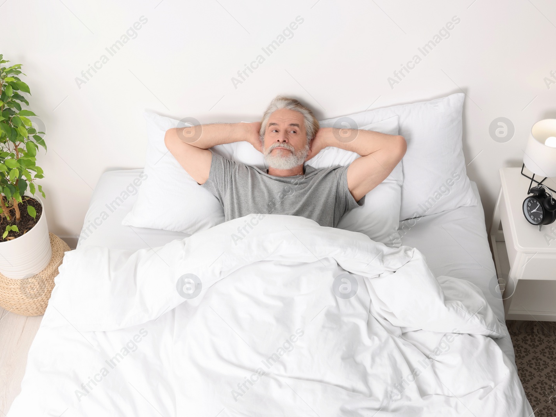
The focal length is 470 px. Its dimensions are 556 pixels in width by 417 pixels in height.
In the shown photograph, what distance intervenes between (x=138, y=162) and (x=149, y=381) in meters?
1.12

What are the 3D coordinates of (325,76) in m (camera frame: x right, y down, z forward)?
(0.18, -0.51, 1.81)

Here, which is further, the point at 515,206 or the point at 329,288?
the point at 515,206

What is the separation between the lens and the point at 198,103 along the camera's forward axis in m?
1.91

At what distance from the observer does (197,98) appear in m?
1.90

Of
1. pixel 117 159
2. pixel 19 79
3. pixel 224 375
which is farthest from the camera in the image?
pixel 117 159

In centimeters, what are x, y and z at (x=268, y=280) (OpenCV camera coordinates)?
(-3, 21, 139)

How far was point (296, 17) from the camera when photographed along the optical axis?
1663mm

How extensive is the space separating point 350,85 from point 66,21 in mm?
1086

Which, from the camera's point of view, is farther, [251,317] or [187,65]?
[187,65]

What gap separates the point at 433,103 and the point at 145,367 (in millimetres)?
1382

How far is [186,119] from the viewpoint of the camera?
6.34 feet

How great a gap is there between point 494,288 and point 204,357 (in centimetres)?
103

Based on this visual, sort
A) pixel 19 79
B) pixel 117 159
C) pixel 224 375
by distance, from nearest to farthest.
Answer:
pixel 224 375 < pixel 19 79 < pixel 117 159

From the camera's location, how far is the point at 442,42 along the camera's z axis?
1706 millimetres

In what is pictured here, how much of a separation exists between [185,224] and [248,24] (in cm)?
79

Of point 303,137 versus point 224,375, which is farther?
point 303,137

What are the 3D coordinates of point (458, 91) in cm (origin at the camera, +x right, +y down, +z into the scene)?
(70, -45, 183)

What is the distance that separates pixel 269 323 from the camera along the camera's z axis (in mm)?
1324

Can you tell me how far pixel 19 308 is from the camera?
205cm

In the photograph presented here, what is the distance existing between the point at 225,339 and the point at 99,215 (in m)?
0.94

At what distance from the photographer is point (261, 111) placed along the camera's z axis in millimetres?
1922

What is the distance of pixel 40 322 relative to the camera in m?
2.11
